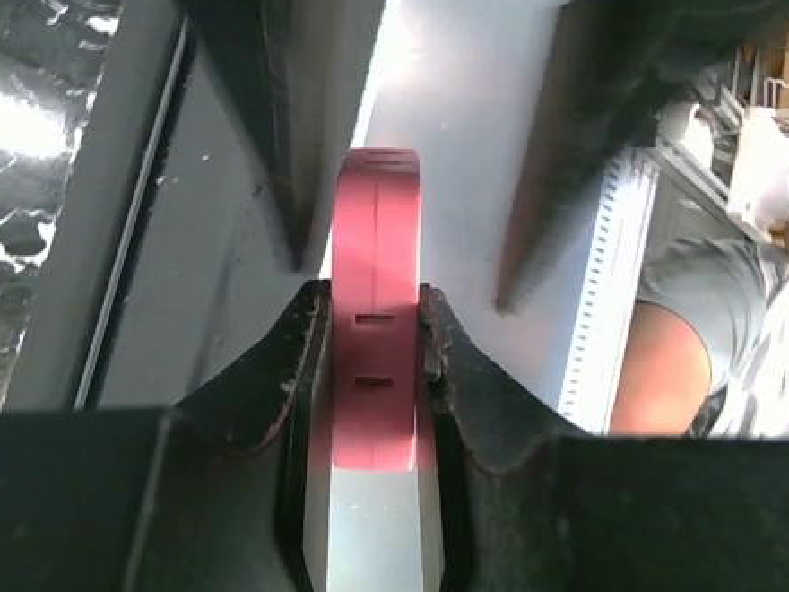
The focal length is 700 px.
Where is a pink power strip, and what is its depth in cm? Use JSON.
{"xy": [377, 191], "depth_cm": 13.1}
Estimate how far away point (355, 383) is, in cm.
13.3
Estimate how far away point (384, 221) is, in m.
0.130
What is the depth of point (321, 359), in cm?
10.3
